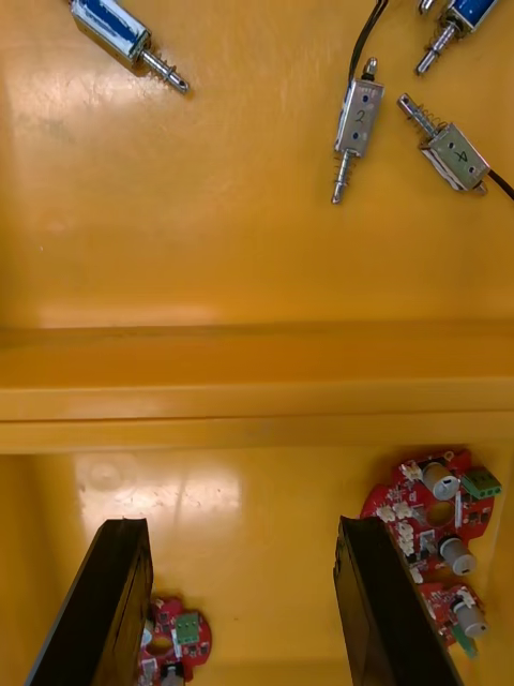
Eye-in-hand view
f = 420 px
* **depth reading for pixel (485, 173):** 7.5 inches.
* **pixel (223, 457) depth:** 10.0 inches.
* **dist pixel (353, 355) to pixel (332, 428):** 1.4 inches.
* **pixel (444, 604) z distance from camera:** 11.0 inches.
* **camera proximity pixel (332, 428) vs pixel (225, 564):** Pixel (332, 428).
